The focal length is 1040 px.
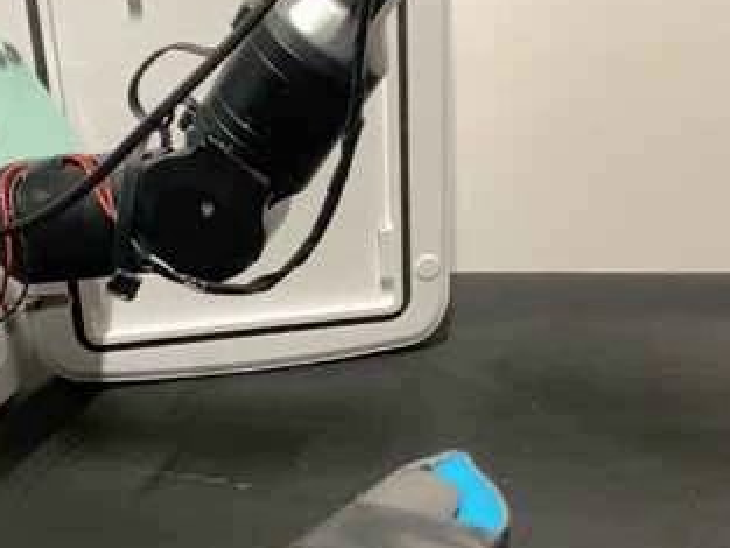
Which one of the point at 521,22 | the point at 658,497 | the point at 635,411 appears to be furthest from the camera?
the point at 521,22

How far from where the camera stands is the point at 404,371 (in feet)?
2.05

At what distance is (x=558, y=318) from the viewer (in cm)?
70.4

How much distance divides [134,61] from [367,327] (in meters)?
0.21

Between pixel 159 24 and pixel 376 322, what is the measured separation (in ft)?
0.70

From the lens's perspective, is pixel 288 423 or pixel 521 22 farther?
pixel 521 22

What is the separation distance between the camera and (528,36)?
74.2 centimetres

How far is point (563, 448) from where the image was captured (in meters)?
0.52

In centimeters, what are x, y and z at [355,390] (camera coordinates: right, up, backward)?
(-0.5, -6.8, -60.1)

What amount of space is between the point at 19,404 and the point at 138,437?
0.319 ft

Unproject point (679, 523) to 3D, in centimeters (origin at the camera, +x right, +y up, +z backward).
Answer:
(13.4, -10.7, -44.8)

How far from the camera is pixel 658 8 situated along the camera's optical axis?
2.377 feet

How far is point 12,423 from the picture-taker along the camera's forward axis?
0.57 m

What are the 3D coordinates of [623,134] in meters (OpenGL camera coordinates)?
(0.177, 0.095, -0.749)

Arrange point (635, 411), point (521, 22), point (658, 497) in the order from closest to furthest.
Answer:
1. point (658, 497)
2. point (635, 411)
3. point (521, 22)

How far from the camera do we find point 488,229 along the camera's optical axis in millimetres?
782

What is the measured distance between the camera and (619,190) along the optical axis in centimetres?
76.1

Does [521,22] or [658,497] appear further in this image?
[521,22]

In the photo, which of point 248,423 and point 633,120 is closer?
point 248,423

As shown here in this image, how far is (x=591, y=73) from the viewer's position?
2.434ft

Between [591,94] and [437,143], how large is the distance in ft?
0.53

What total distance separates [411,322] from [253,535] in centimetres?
23.7

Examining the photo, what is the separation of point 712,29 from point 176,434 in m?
0.44
